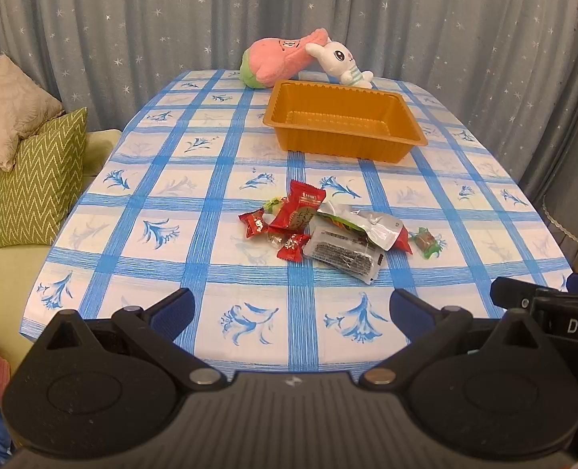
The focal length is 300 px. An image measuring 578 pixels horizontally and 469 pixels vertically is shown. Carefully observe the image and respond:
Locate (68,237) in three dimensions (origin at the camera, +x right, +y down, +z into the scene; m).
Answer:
(-0.306, 0.009, 0.332)

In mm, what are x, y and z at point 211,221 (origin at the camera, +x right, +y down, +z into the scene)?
(-99, -16, 373)

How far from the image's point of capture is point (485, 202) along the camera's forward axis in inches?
16.98

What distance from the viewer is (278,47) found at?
63.5cm

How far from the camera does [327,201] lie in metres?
0.379

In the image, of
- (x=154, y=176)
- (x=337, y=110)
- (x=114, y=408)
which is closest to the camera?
(x=114, y=408)

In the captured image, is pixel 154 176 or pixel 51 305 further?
pixel 154 176

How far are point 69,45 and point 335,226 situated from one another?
1169mm

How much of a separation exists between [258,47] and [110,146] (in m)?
0.624

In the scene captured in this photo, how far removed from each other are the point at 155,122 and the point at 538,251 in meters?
0.761

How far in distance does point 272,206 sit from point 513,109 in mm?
1221

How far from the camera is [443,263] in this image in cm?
34.1

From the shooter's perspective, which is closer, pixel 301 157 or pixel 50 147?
pixel 301 157

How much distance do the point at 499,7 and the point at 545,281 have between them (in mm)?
1046

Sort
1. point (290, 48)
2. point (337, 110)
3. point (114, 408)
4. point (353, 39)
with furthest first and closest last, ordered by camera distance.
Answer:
point (353, 39) > point (290, 48) > point (337, 110) > point (114, 408)

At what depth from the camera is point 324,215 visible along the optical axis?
37.4cm

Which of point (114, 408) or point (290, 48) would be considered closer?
point (114, 408)

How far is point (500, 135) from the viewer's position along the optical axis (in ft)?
3.392

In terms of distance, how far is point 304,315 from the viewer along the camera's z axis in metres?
0.290

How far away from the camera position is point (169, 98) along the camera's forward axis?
0.649 m

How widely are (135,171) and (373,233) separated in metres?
0.382

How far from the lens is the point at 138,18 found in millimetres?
699

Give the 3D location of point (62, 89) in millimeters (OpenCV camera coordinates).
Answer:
(-905, -555, 817)
